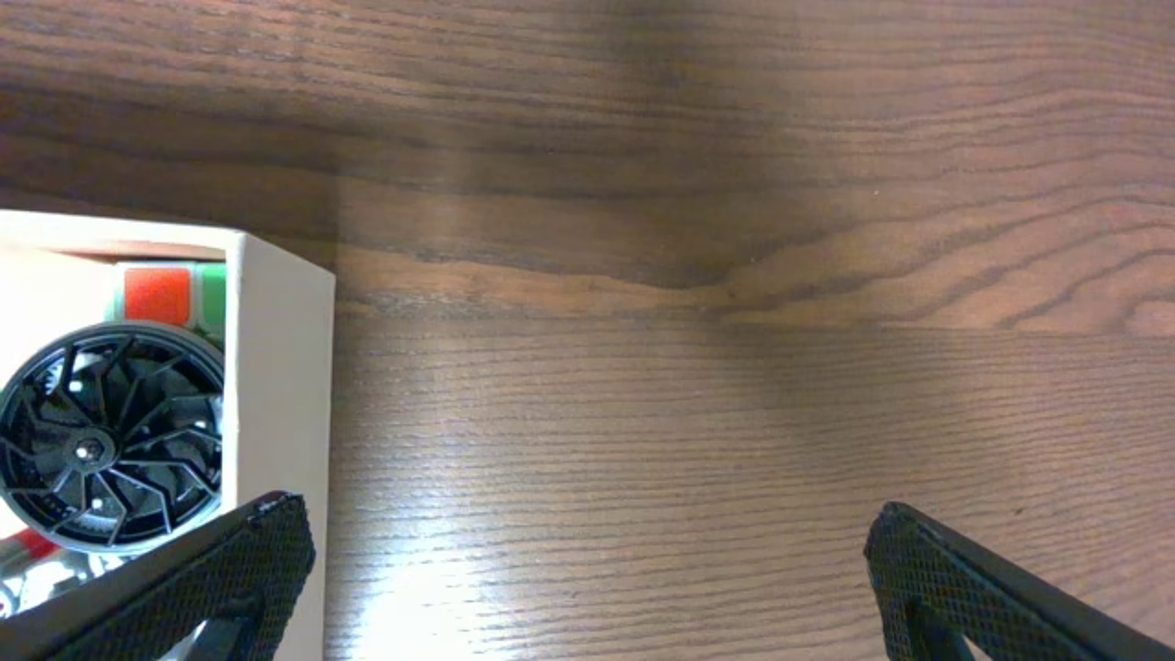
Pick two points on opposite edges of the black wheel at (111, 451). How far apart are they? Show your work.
Real size ≈ 5.0 cm
Endpoints: (111, 324), (111, 551)
Apparent size = 551 − 324 = 227 px
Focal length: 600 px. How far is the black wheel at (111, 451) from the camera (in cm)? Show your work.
Distance = focal length × real size ÷ apparent size = 600 × 5.0 ÷ 227 = 13.2 cm
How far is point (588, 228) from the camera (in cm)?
23.7
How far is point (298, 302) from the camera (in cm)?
16.1
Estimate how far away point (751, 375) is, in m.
0.252
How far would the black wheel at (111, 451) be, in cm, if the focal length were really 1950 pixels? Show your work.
Distance = focal length × real size ÷ apparent size = 1950 × 5.0 ÷ 227 = 43.0 cm
